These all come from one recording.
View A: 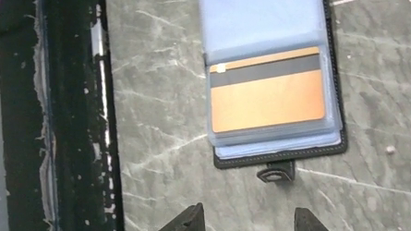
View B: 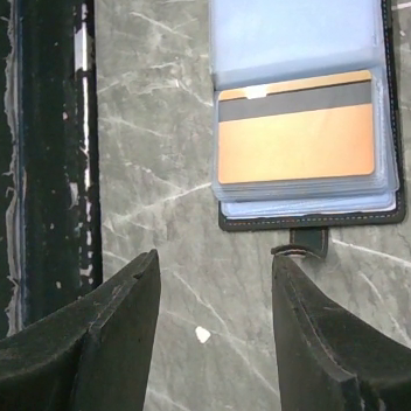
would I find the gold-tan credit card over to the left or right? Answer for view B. right
